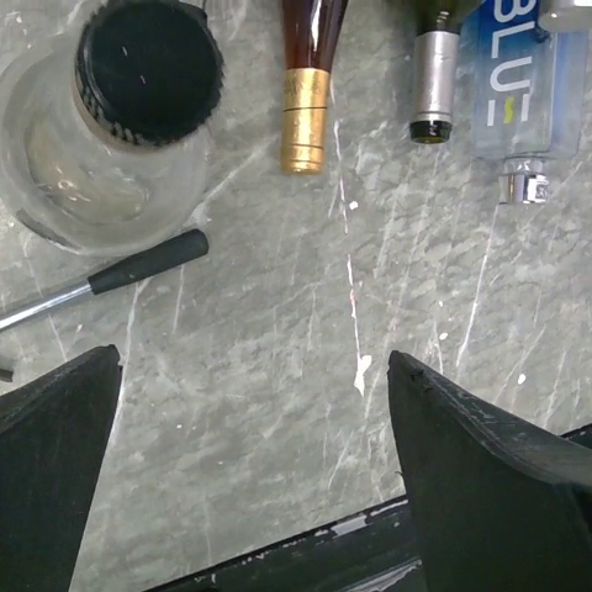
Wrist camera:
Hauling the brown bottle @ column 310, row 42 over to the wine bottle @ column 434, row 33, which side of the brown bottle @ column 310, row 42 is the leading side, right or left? right
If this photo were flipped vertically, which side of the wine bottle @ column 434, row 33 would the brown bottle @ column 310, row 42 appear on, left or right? left
